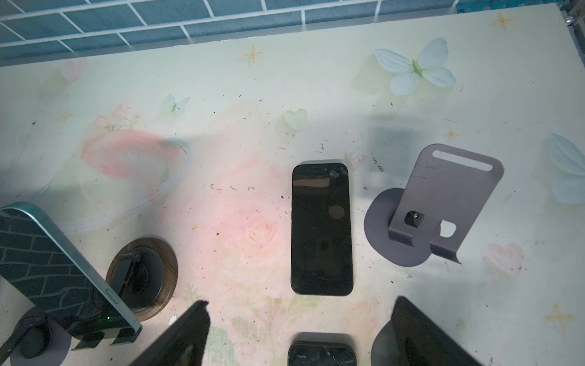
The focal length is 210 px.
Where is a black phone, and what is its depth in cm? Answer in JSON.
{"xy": [321, 267], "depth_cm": 24.1}
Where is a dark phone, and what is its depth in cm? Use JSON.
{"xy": [307, 353], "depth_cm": 21.7}
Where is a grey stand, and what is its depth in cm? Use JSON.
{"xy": [448, 191], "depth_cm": 17.0}
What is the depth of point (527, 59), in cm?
28.9
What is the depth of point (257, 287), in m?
0.25
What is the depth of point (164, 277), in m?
0.25
